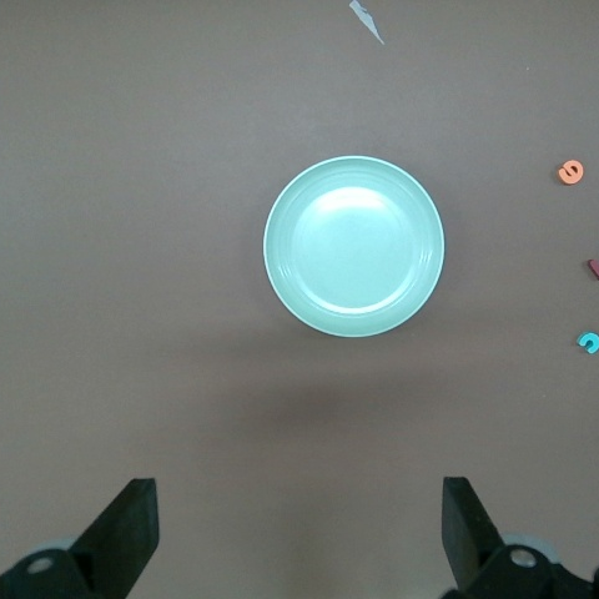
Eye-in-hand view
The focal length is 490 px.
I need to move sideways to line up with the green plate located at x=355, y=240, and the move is 4 cm to the right.
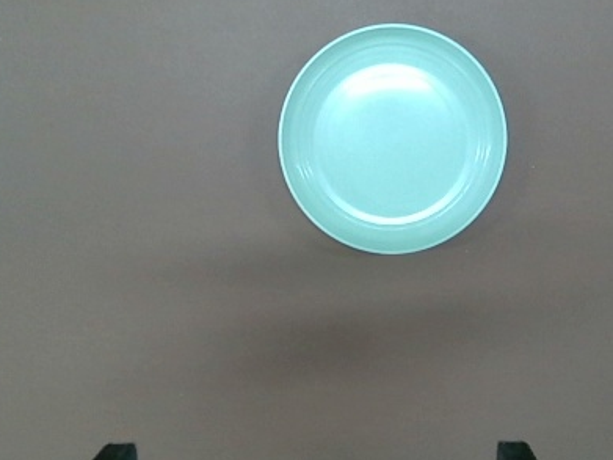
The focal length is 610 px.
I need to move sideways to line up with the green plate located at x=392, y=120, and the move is 4 cm to the right.
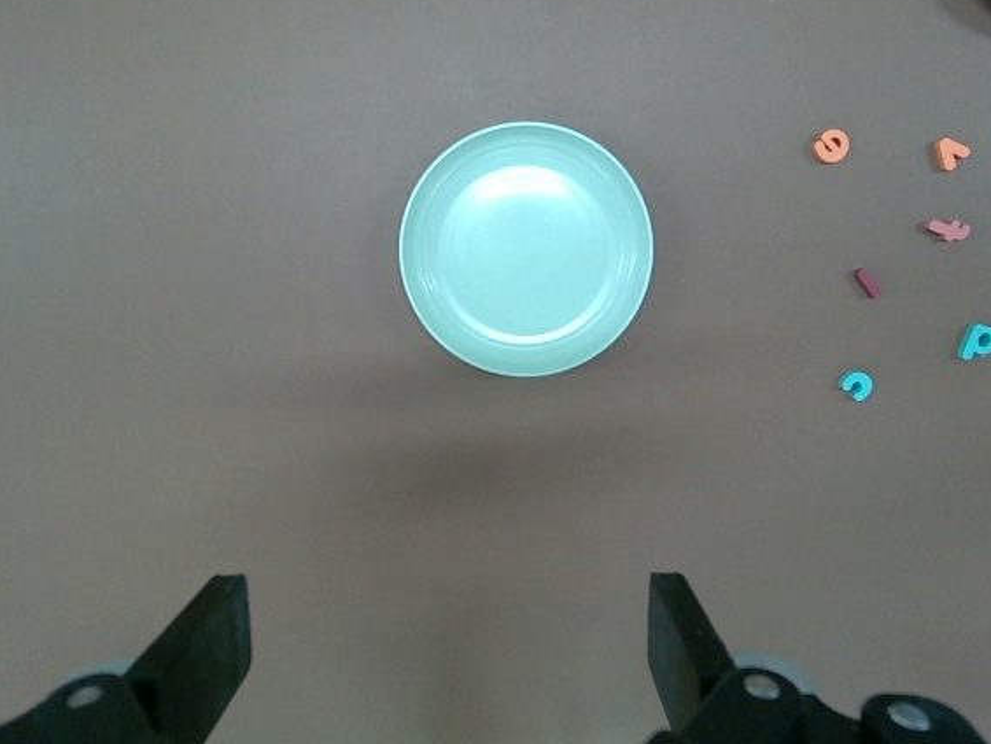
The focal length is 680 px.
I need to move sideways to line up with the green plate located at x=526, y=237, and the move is 4 cm to the right.
